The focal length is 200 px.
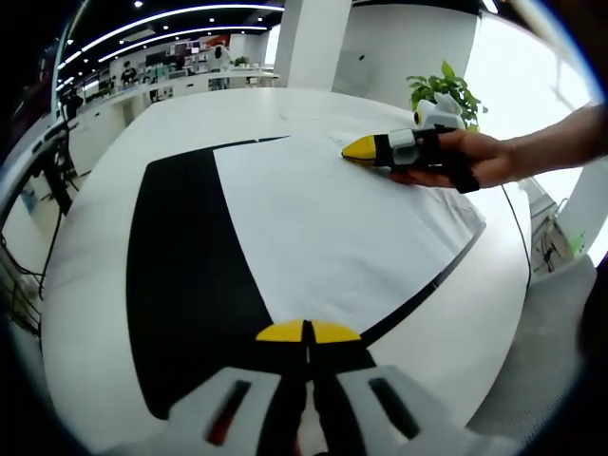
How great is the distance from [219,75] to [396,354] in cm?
261.6

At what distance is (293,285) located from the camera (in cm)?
14.0

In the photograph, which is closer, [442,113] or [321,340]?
[321,340]

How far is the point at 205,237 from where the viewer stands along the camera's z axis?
15.8cm

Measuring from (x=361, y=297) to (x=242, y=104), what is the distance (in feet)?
1.989

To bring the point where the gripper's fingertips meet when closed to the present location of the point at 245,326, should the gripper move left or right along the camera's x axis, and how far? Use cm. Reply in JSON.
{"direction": "left", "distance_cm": 4.3}

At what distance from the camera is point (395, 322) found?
13.1 cm

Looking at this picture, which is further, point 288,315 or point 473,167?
point 473,167

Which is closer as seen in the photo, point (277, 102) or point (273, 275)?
point (273, 275)

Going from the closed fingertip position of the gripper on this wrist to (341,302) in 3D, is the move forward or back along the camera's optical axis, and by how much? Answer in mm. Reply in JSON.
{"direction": "forward", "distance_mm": 19}

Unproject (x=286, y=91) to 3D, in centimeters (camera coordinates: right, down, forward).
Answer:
(-8.9, -60.7, 74.0)

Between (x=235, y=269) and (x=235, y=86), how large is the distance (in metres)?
4.998

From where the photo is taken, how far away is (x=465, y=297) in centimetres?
15.1

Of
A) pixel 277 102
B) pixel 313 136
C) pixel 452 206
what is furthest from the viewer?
pixel 277 102

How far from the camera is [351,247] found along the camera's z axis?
170 millimetres

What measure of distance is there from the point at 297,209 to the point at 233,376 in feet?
0.523

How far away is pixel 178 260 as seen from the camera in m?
0.137

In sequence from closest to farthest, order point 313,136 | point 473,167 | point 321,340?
point 321,340 → point 473,167 → point 313,136

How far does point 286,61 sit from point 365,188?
2.856m

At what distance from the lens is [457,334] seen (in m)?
0.123

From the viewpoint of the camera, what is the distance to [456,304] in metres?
0.145

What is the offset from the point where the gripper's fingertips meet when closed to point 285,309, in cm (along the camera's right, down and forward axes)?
(-1.8, -0.4, 1.1)

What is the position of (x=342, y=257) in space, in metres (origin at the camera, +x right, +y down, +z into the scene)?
(0.029, 0.024, 0.162)

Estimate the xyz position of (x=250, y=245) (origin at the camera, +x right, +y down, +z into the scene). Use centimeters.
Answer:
(-4.6, 1.4, 15.8)

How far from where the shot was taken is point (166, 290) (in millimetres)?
118

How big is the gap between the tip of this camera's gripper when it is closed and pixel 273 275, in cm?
4.6

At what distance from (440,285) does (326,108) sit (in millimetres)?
599
